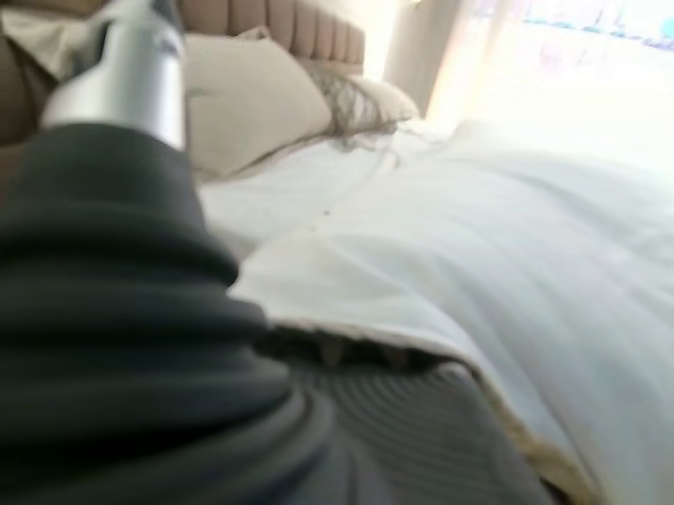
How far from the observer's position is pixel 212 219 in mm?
453

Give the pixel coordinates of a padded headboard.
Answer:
(284, 26)
